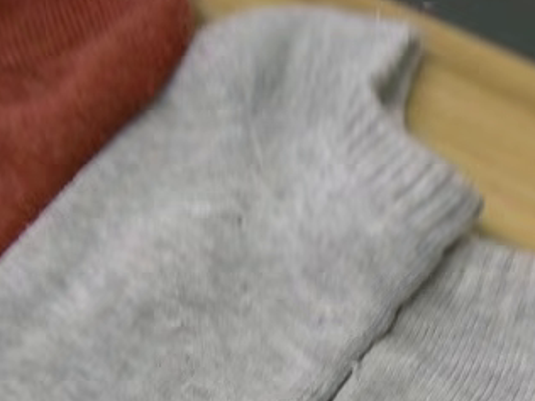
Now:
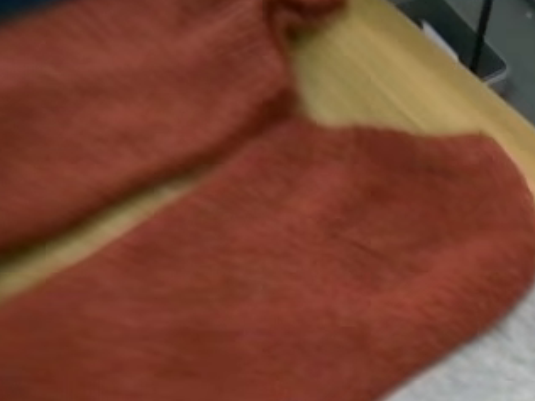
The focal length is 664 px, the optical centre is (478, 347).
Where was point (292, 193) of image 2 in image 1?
out of view
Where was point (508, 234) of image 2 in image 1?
[150, 5]
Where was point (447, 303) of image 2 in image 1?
[97, 91]
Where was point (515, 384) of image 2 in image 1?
[188, 148]
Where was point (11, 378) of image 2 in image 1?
out of view
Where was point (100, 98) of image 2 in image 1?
out of view
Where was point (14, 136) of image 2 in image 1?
out of view
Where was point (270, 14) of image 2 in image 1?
out of view
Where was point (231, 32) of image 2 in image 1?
out of view
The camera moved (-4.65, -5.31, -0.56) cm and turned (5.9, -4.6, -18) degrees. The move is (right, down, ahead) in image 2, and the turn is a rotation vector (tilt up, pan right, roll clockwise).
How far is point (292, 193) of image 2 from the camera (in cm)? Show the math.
Same point in image 1: out of view, so can't triangulate
Estimated depth: about 17.9 cm
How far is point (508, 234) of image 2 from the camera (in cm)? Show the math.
Same point in image 1: (150, 5)
Lens distortion: too large to triangulate
Estimated depth: about 17.3 cm
